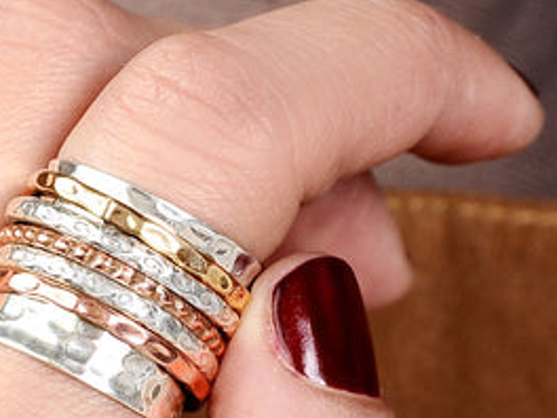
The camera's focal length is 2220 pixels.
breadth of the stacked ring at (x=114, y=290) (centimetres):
2.0
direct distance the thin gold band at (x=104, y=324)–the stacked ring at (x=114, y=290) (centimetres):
0.3
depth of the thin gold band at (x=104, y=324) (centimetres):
17.6
